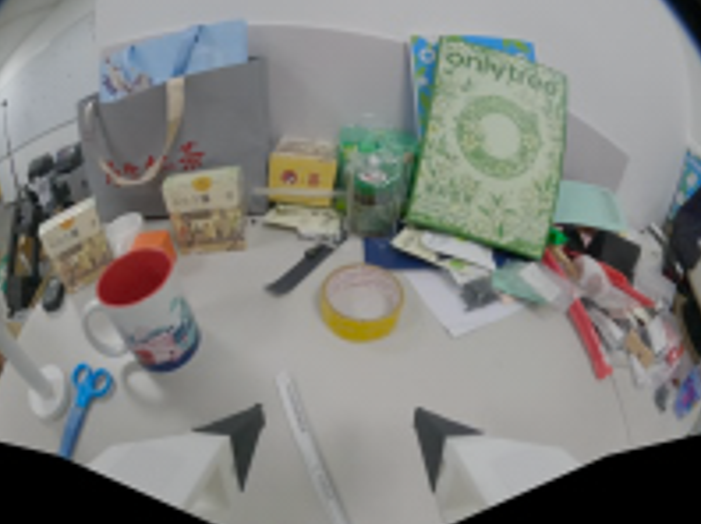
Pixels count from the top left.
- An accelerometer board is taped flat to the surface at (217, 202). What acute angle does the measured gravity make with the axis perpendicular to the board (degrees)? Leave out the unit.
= 90
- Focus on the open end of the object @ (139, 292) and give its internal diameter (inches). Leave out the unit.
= 3.0
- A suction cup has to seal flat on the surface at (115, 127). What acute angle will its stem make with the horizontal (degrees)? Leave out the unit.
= 8
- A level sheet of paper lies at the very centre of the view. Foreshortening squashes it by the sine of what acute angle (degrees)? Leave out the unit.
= 38
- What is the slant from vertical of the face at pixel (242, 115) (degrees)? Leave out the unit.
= 2
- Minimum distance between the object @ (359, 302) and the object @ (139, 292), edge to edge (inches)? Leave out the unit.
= 4.8
